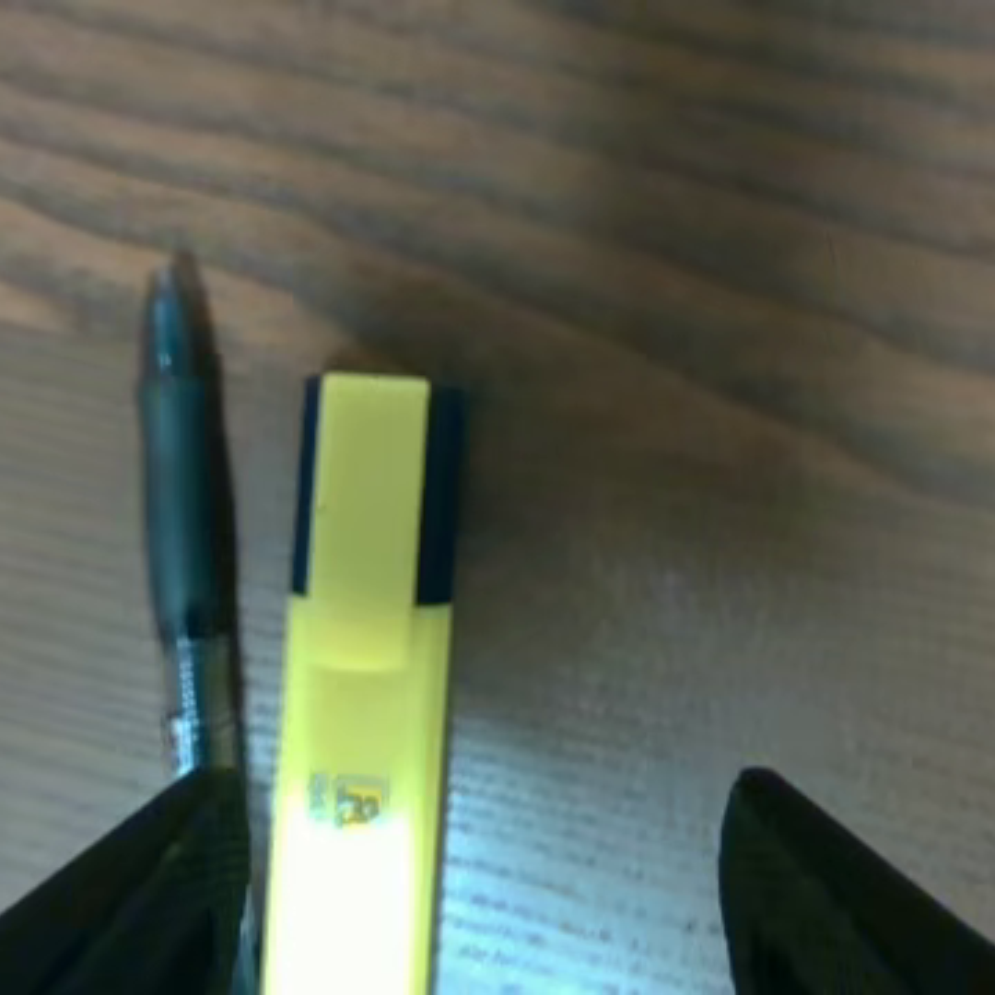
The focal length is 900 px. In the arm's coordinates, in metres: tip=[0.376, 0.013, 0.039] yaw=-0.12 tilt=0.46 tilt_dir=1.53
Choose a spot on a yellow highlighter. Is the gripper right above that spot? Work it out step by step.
Yellow highlighter: at (368, 631)
Going straight down, the gripper lands at: (482, 708)
Gap right in the image ≈ -0.016 m
Gap up in the image ≈ 0.014 m
Image right, in the arm's axes = (cos(yaw), sin(yaw)) = (cos(-0.12), sin(-0.12)) = (0.993, -0.120)
Image up, in the arm's axes = (-sin(yaw), cos(yaw)) = (0.120, 0.993)
Move = gap right · image right + gap up · image up = -0.016 · (0.993, -0.120) + 0.014 · (0.120, 0.993) = (-0.014, 0.016) m
Goal = tip + move = (0.376, 0.013) + (-0.014, 0.016) = (0.362, 0.029) m
Length of the move = √((-0.014)² + 0.016²) = 0.021 m
Lined up (within 0.02 m)? 0.021 ≥ 0.02, so no
